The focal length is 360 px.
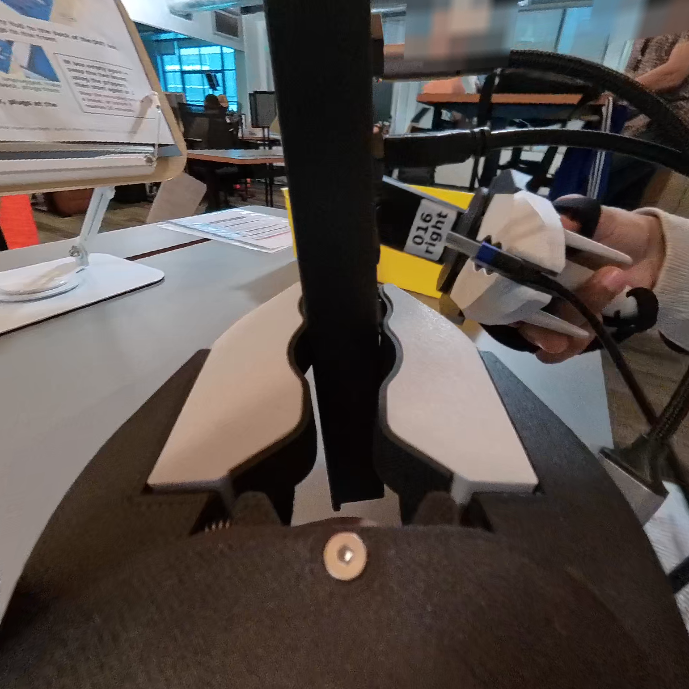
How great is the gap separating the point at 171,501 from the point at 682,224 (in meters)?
0.31

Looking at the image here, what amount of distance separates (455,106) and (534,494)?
187.8cm

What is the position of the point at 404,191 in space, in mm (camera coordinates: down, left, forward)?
(-108, -42, 241)

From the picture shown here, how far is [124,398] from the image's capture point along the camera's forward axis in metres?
0.27

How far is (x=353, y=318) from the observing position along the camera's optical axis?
0.317 feet

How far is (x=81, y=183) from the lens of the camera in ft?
1.09

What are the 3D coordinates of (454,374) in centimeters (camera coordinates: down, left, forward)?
(0.7, -2.6, 8.7)

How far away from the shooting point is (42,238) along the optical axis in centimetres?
293.4

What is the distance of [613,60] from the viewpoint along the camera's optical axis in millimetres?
4335

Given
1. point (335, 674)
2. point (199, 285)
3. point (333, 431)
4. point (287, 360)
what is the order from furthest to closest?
1. point (199, 285)
2. point (333, 431)
3. point (287, 360)
4. point (335, 674)

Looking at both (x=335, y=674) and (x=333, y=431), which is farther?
(x=333, y=431)

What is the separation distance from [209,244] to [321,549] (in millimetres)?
616

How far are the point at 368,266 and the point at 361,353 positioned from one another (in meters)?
0.03

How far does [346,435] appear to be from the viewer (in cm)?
11.5

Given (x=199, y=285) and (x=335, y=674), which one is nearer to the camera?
(x=335, y=674)

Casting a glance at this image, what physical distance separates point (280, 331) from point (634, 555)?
0.274 feet

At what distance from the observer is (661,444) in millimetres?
126

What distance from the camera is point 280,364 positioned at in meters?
0.09

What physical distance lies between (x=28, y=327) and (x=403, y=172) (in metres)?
2.77

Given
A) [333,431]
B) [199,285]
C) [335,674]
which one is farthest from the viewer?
[199,285]

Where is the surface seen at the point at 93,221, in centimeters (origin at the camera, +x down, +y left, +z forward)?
(-15.0, 30.2, 42.5)

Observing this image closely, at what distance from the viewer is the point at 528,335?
0.596 ft
